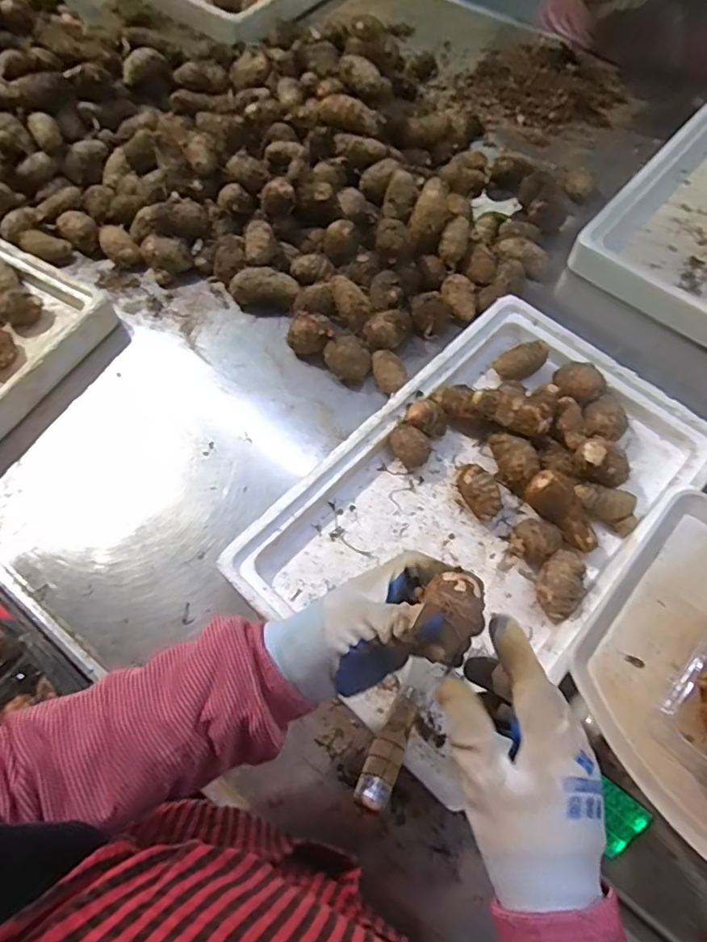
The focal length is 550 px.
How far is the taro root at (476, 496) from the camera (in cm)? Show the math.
Edges: (461, 466), (497, 514)
Physical span ≈ 6.2 cm
Span in pixels = √((497 - 461)² + (514 - 466)²) = 60 px
Depth = focal length · physical span / span in pixels = 550 · 6.2 / 60 = 56.8 cm
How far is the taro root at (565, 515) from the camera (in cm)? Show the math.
Edges: (529, 481), (597, 545)
Physical span ≈ 9.1 cm
Span in pixels = √((597 - 529)² + (545 - 481)²) = 93 px
Depth = focal length · physical span / span in pixels = 550 · 9.1 / 93 = 53.8 cm
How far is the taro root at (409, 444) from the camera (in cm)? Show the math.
Edges: (393, 428), (426, 462)
Physical span ≈ 5.0 cm
Span in pixels = √((426 - 393)² + (462 - 428)²) = 47 px
Depth = focal length · physical span / span in pixels = 550 · 5.0 / 47 = 58.5 cm
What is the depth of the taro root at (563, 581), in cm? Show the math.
Edges: (559, 548), (559, 623)
Physical span ≈ 7.0 cm
Span in pixels = 623 - 548 = 75 px
Depth = focal length · physical span / span in pixels = 550 · 7.0 / 75 = 51.3 cm
